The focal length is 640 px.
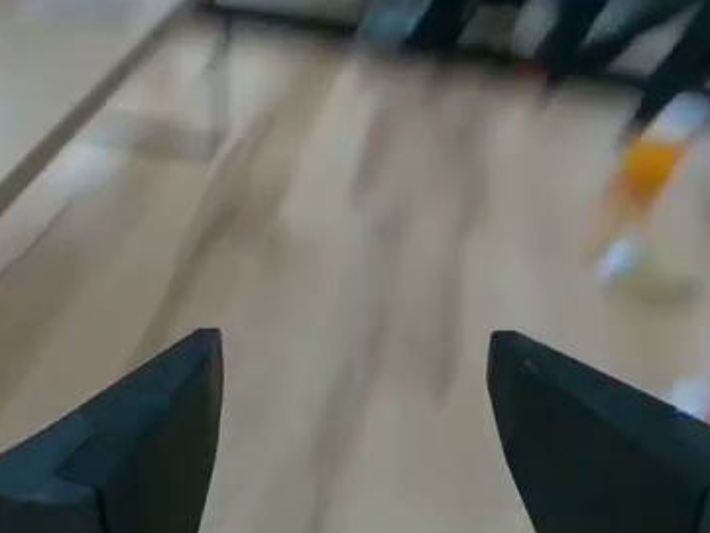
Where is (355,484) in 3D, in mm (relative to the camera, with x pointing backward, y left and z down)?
(-310, 1, 105)

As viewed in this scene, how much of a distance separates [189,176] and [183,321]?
15.3 cm

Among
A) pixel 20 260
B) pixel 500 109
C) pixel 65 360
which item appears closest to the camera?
pixel 65 360

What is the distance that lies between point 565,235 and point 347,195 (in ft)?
0.55

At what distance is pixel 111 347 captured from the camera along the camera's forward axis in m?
0.35

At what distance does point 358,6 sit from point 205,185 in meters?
0.38

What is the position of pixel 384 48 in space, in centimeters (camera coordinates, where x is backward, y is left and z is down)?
(-70.7, -3.2, -24.4)

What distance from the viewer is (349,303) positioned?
1.324ft

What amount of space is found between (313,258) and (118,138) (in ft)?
0.68

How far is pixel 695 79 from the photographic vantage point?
1.207 feet

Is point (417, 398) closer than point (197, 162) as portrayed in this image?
Yes

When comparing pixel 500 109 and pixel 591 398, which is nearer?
pixel 591 398

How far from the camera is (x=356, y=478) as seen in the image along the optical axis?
31.3 centimetres

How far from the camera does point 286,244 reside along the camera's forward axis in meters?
0.44

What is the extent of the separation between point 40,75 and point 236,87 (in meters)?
0.34

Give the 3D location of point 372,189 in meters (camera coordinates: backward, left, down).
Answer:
(-0.502, -0.013, -0.061)

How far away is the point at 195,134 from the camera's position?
526 millimetres

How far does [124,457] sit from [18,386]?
0.984ft

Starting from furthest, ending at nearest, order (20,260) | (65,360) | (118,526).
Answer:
(20,260) → (65,360) → (118,526)

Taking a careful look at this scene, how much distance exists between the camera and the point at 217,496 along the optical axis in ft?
0.96

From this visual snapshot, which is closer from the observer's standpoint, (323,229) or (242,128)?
(323,229)

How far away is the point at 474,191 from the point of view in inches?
20.48

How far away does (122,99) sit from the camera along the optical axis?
555mm
